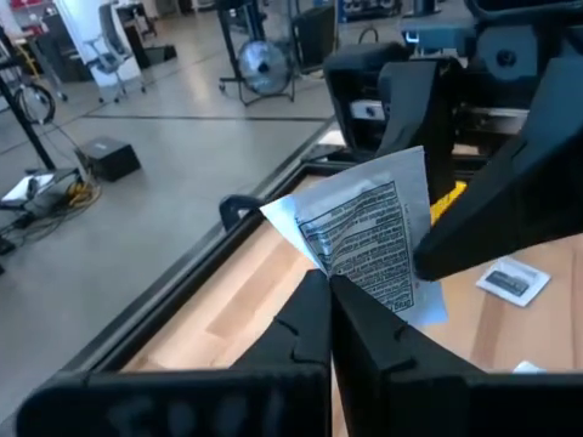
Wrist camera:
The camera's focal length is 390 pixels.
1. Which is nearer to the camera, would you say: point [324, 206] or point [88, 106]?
point [324, 206]
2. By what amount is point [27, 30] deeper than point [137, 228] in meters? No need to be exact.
around 2.3 meters
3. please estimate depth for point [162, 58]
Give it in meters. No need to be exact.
around 5.5 meters
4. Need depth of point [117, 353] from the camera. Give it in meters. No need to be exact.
around 0.4 meters
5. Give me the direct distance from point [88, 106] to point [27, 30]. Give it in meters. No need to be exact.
around 1.1 meters
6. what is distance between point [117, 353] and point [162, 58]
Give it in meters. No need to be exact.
around 5.9 meters
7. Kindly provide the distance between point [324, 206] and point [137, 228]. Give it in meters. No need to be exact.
around 2.5 meters
